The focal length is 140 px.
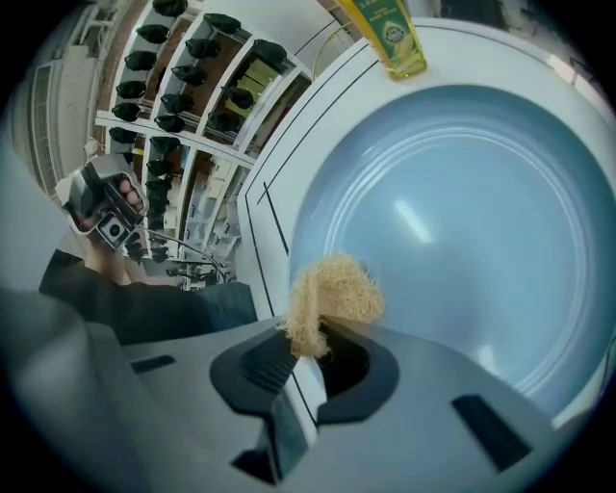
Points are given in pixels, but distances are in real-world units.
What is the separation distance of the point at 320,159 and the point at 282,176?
80 millimetres

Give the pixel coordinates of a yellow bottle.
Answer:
(391,38)

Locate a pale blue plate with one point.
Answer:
(452,217)

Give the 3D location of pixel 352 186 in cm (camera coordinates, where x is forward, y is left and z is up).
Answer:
(11.8, -4.0, 4.9)

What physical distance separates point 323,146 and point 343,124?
3.7cm

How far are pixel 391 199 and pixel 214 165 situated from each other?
1815 mm

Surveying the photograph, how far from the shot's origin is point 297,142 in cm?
20.9

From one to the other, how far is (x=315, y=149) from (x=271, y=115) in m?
1.858

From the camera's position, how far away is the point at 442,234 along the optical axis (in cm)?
7.5

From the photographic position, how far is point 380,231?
10.4 centimetres

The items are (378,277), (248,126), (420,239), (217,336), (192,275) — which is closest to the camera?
(217,336)

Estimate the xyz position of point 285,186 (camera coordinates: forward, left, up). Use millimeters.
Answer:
(218, 34, 89)

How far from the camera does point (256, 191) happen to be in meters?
0.293

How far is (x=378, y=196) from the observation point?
0.106 meters

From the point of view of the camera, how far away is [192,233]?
184.7cm

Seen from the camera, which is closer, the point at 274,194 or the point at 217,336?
the point at 217,336

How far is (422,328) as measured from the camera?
0.075m

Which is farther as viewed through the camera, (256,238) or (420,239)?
(256,238)

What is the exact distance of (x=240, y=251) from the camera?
2399mm
